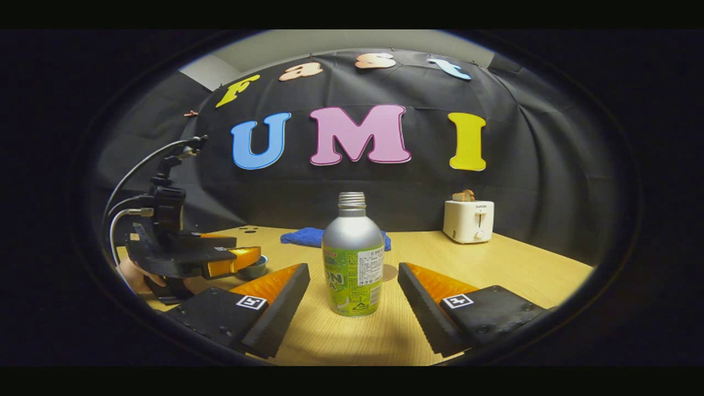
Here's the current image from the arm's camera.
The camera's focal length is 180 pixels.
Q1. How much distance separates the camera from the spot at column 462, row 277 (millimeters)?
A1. 275 millimeters

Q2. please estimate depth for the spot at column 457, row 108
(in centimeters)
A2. 53.9 centimeters

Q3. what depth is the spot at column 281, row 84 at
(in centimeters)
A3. 59.5 centimeters

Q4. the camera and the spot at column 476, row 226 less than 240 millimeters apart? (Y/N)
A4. N

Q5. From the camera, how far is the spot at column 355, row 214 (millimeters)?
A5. 192 millimeters

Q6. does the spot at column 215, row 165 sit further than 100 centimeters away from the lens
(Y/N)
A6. N

